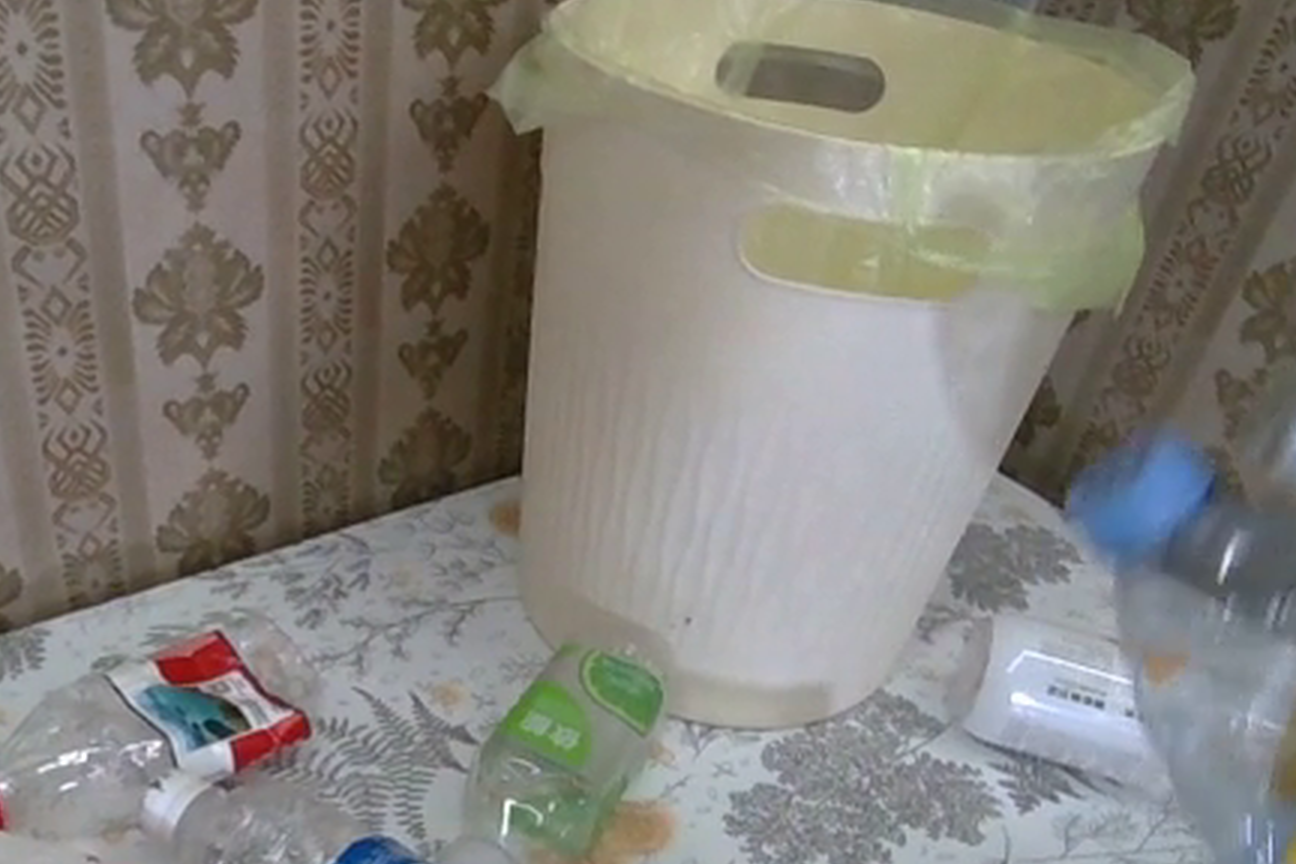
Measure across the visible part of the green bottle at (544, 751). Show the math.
Actual span: about 6.0 cm
Edges: (498, 723), (618, 796)
Span in the image = sqrt((618 - 498)^2 + (796 - 723)^2) = 140 px
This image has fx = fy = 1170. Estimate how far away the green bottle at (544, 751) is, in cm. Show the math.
Distance = focal length * actual span / span in the image = 1170 * 6.0 / 140 = 50.1 cm
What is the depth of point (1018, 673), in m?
0.561
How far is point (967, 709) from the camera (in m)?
0.594
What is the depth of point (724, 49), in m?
0.620
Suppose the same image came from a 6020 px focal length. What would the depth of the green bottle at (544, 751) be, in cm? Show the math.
Distance = focal length * actual span / span in the image = 6020 * 6.0 / 140 = 258.0 cm
